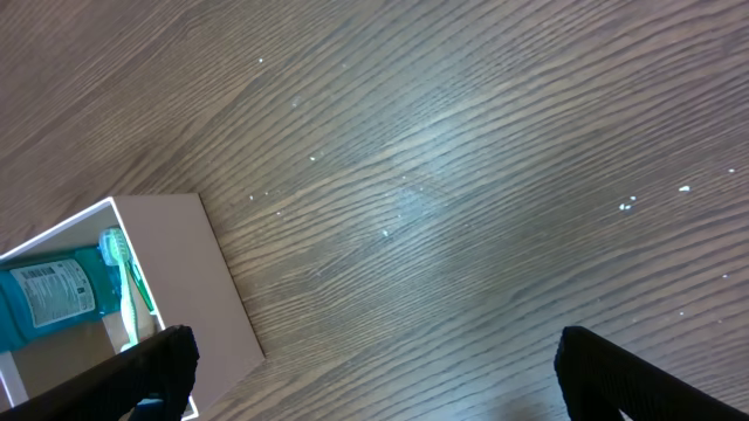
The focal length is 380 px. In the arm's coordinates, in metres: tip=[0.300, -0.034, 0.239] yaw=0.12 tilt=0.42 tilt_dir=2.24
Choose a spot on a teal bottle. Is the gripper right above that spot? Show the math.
Teal bottle: at (59, 291)
Spot straight below the gripper: (435, 229)
Gap right in the image ≈ -0.345 m
Gap up in the image ≈ -0.065 m
Image right, in the arm's axes = (cos(yaw), sin(yaw)) = (cos(0.12), sin(0.12)) = (0.993, 0.120)
Image up, in the arm's axes = (-sin(yaw), cos(yaw)) = (-0.120, 0.993)
Move = gap right × image right + gap up × image up = -0.345 × (0.993, 0.120) + (-0.065) × (-0.120, 0.993) = (-0.335, -0.106) m
Goal = tip + move = (0.300, -0.034) + (-0.335, -0.106) = (-0.035, -0.140) m
Length of the move = √((-0.335)² + (-0.106)²) = 0.351 m
Lined up (within 0.02 m)? 0.351 ≥ 0.02, so no
